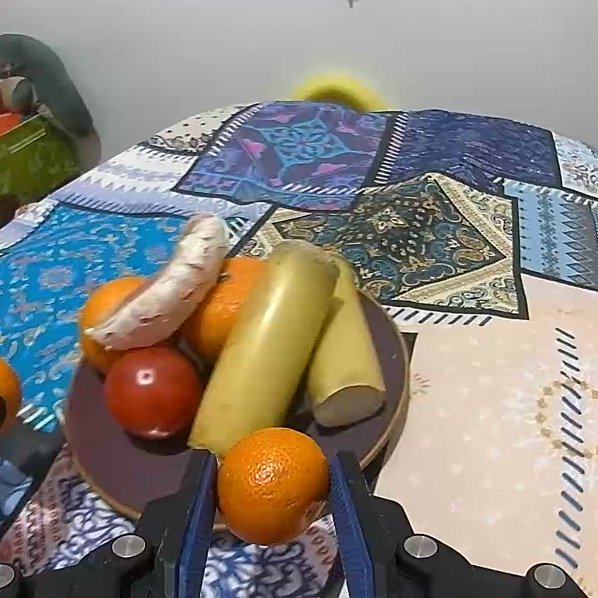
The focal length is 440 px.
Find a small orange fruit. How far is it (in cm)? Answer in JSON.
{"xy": [275, 472], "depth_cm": 10.4}
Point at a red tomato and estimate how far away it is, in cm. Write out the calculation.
Location: (154, 390)
Edges: (152, 347), (152, 438)
Span in pixels = 438 − 347 = 91 px
Actual span ≈ 4.4 cm
Depth = focal length × actual span ÷ span in pixels = 440 × 4.4 ÷ 91 = 21.3 cm
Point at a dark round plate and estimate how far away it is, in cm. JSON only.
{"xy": [127, 470], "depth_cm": 20.9}
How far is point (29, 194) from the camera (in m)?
1.270
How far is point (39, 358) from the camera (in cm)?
28.7
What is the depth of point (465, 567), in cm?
6.8
